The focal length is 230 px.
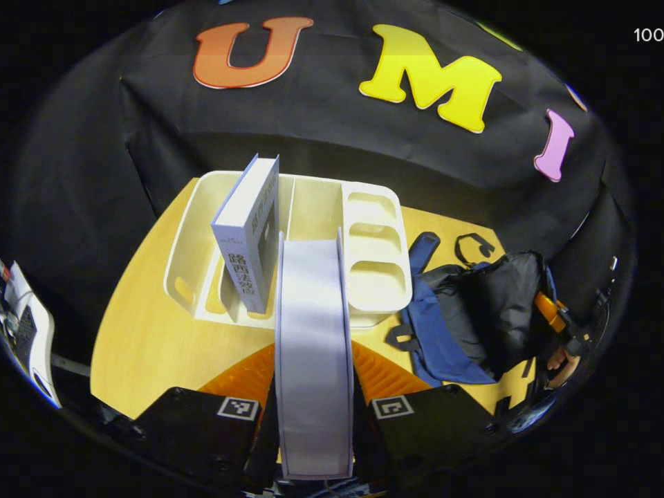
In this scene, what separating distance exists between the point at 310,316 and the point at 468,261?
0.635 metres

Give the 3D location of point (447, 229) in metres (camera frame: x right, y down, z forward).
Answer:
(0.377, -0.071, 0.644)

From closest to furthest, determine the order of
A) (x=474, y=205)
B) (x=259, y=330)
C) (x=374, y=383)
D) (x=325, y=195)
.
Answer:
(x=374, y=383) → (x=259, y=330) → (x=325, y=195) → (x=474, y=205)

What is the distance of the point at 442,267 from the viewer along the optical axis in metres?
0.447

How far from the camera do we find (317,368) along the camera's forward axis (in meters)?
0.092

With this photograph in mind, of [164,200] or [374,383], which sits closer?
[374,383]

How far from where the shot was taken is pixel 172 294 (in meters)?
0.246

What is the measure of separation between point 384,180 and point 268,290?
1.512 ft

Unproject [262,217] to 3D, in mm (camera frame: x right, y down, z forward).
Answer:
(-85, -44, 257)

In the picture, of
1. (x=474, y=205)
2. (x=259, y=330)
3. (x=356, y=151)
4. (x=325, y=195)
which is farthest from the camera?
(x=474, y=205)

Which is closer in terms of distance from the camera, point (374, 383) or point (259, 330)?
point (374, 383)

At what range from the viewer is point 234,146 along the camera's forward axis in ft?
1.622

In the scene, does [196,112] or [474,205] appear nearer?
[196,112]

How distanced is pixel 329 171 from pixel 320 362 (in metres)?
0.563

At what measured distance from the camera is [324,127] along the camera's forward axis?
0.464 meters

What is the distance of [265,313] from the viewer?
0.352 metres

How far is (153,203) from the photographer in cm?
60.9

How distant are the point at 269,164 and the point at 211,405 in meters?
0.308

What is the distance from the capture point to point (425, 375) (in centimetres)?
31.8

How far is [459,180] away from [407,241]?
28.1 centimetres

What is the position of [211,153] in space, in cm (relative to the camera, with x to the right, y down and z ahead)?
(-34.1, -31.4, 50.4)

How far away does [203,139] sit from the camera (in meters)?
0.460

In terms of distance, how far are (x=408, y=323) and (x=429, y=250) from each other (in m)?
0.246
